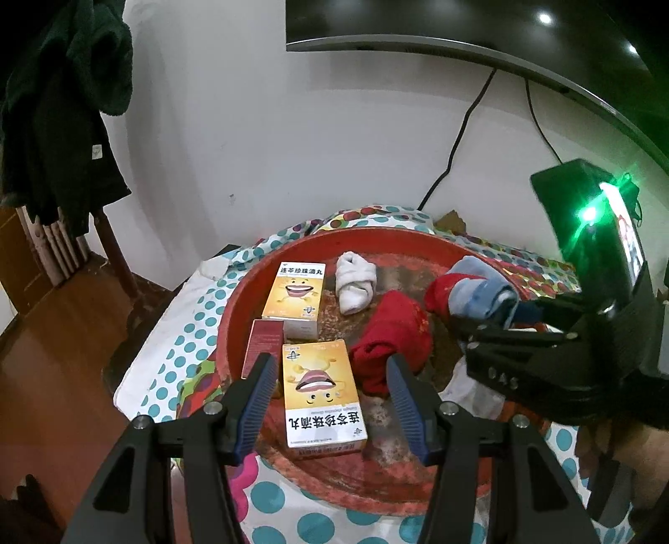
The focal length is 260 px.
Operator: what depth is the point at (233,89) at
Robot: 39.6 cm
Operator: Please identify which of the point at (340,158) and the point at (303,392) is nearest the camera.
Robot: the point at (303,392)
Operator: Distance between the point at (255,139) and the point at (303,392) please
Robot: 50.7 cm
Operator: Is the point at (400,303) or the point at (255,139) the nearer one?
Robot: the point at (400,303)
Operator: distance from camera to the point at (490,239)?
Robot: 40.1 cm
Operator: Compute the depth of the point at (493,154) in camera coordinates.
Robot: 31.2 cm
